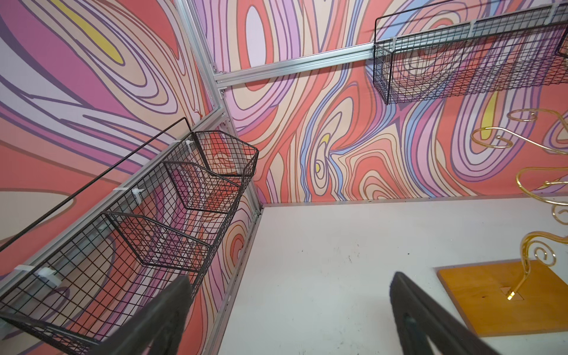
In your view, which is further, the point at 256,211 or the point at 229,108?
the point at 256,211

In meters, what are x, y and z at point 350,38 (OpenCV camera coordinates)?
(0.165, -0.322, 0.500)

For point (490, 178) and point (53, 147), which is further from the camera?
point (490, 178)

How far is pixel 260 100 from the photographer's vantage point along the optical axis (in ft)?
1.993

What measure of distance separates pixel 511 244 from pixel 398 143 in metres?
0.359

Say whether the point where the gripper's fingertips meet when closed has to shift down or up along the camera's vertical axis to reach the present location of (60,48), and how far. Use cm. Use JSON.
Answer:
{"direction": "up", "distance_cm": 20.5}

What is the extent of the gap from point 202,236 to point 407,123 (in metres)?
0.653

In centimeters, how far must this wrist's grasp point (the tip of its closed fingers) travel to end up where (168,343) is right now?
5.2

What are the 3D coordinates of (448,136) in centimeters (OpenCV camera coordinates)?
(48.4, -10.6, 58.8)

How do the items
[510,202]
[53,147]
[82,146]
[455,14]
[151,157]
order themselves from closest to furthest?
[53,147]
[82,146]
[151,157]
[455,14]
[510,202]

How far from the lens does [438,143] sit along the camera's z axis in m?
0.603

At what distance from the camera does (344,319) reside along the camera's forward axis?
1.479 feet

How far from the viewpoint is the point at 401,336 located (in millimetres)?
86

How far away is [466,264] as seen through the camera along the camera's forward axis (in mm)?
485

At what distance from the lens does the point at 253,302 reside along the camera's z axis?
0.520m

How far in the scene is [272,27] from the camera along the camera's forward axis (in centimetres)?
50.7

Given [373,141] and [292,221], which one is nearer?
[373,141]

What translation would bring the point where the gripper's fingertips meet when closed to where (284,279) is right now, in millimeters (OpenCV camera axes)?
(-3, 223, 459)

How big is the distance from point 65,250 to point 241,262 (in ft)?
1.588

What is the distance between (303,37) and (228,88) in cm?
25.0

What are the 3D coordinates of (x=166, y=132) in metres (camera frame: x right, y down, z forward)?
(-0.252, -0.083, 0.421)

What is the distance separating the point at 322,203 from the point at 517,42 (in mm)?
634

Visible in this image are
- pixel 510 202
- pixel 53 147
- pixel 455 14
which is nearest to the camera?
pixel 53 147

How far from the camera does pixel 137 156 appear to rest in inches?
14.00

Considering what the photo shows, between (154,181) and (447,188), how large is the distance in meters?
0.846

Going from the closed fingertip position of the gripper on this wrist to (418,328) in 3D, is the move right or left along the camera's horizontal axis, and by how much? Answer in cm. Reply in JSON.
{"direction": "right", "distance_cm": 5.2}

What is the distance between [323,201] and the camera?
782 millimetres
